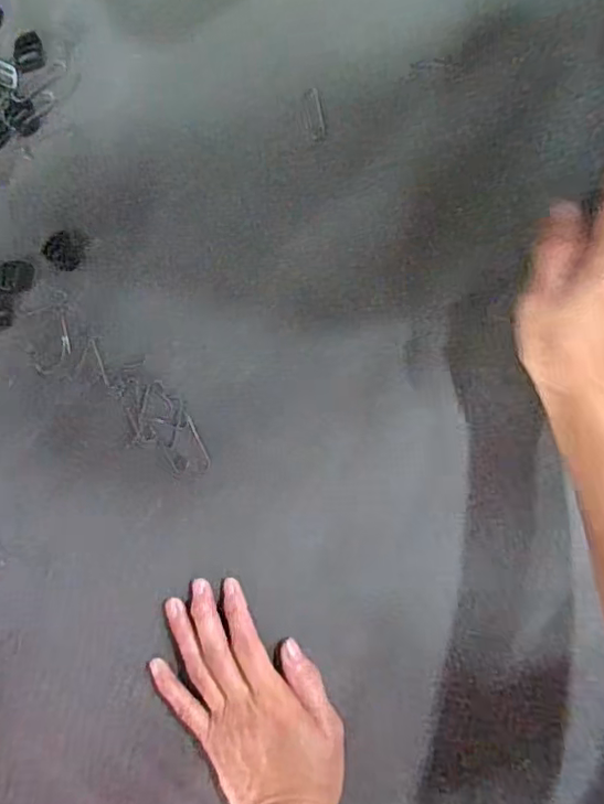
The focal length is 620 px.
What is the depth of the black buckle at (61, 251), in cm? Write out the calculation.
Edge pixels: (41, 250), (85, 250)
Real span: about 3.2 cm
Span in pixels = 85 - 41 = 44 px
Distance = focal length * real span / span in pixels = 620 * 3.2 / 44 = 45.1 cm
